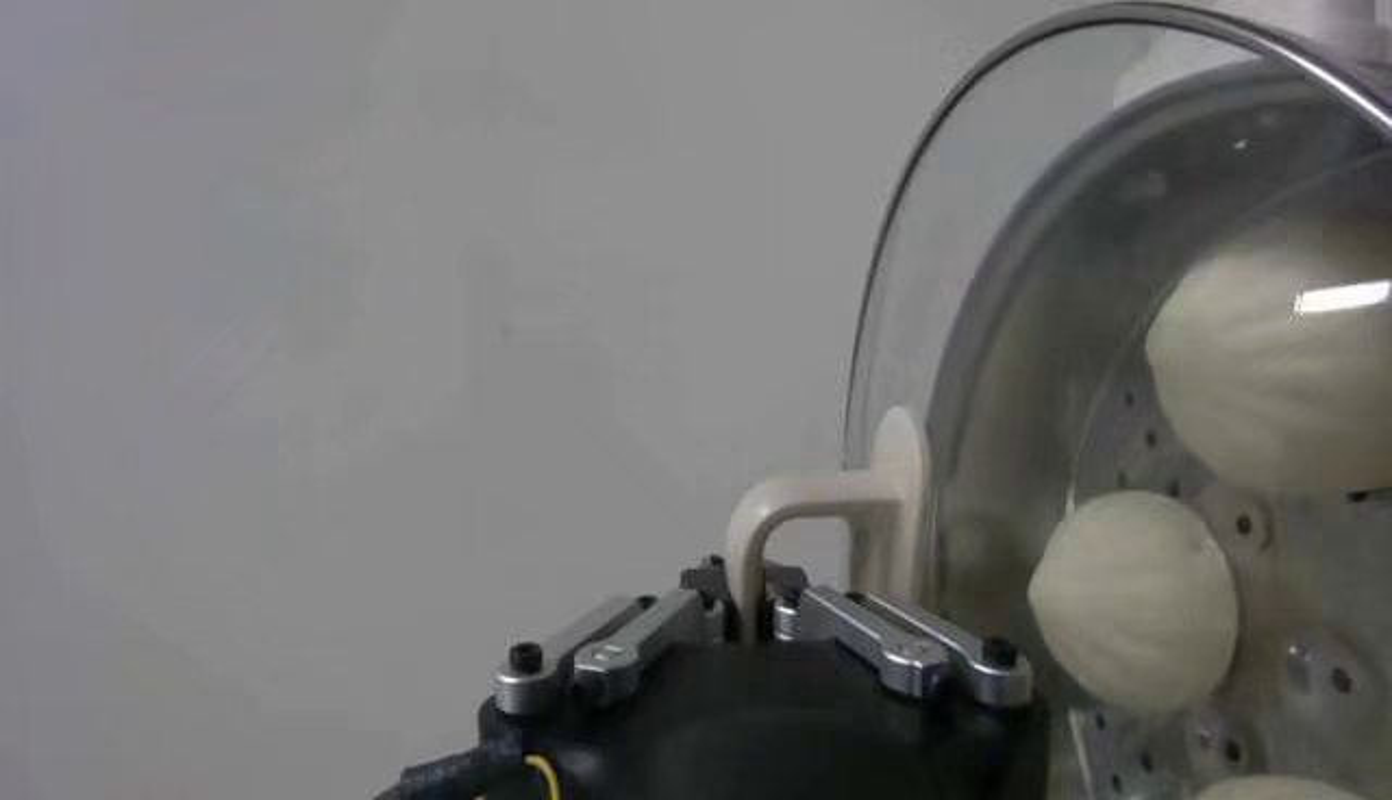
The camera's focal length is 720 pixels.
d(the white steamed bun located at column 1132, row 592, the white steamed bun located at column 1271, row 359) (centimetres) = 9.1
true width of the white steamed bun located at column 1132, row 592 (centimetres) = 6.4
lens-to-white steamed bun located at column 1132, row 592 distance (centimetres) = 23.3
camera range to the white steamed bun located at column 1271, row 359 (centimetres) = 17.8
